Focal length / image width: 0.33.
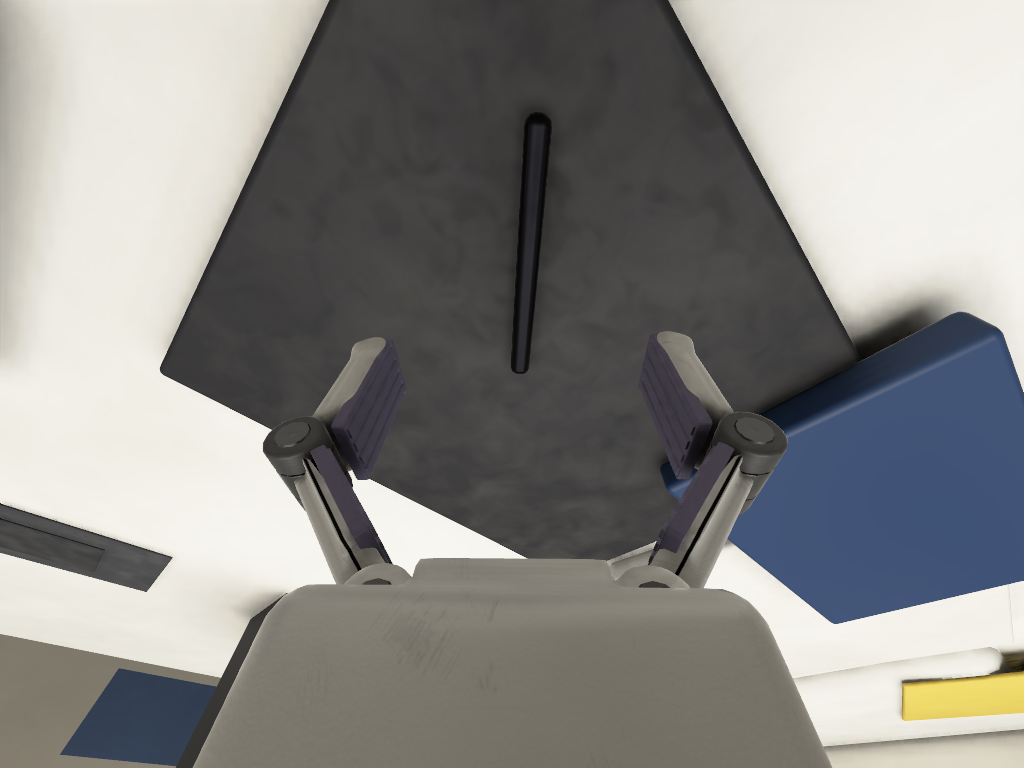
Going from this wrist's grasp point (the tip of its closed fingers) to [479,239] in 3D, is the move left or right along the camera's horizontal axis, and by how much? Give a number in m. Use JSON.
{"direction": "left", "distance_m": 0.022}

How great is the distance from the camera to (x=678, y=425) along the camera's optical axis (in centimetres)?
10.6

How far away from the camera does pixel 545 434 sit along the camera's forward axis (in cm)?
31.7

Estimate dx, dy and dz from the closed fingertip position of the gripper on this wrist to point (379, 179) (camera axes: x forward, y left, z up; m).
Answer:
(0.061, 0.073, 0.101)

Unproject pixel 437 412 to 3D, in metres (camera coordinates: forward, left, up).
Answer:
(0.304, 0.061, -0.023)

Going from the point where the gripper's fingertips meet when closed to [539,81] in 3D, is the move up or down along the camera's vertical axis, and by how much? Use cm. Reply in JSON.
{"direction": "up", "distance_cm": 13.1}

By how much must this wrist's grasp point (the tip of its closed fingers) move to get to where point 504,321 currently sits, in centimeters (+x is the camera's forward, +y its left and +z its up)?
(11.3, 0.8, 3.5)

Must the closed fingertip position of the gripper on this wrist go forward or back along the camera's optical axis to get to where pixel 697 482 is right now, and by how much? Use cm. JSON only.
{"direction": "back", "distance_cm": 5.5}

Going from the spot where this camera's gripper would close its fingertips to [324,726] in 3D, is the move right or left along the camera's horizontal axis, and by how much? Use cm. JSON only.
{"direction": "left", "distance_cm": 2.4}

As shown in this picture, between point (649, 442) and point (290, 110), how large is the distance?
1.053ft

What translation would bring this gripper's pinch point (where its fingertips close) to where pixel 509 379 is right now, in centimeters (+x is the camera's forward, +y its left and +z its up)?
(14.4, 0.5, -0.3)

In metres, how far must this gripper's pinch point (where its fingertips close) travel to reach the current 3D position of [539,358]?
0.133

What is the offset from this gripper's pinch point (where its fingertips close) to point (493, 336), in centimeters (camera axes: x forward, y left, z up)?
(12.0, 1.6, 2.6)

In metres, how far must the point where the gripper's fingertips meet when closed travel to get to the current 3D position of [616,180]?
0.126

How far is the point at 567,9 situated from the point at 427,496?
36.7 cm

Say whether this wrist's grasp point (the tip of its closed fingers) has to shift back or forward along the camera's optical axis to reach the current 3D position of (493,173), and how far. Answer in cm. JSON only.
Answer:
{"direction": "forward", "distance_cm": 5.8}

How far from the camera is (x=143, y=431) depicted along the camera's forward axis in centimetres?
35.7

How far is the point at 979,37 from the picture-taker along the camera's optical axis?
172 mm

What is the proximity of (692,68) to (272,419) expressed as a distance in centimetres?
36.0

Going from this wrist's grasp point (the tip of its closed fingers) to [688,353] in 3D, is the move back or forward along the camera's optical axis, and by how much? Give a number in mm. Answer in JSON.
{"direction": "back", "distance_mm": 18}
